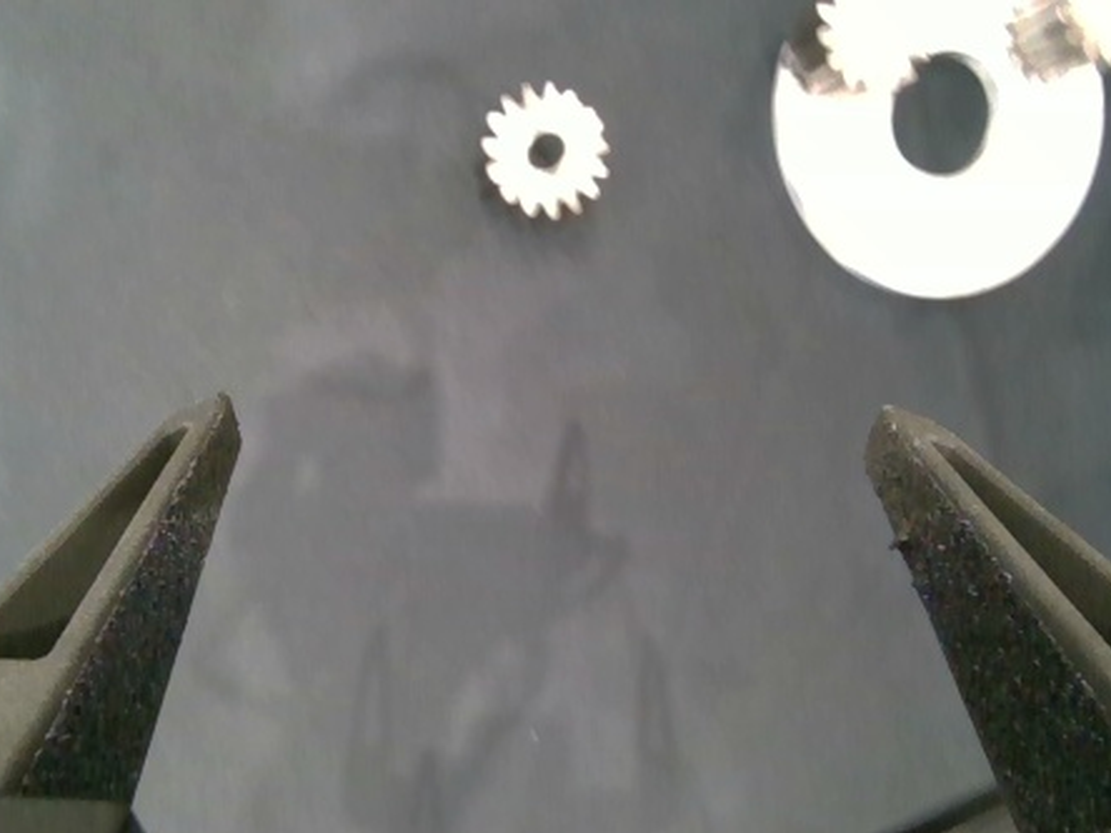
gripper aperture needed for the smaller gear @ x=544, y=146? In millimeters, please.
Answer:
It's about 39 millimeters across.
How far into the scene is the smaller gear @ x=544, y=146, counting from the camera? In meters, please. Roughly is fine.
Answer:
About 0.28 meters.
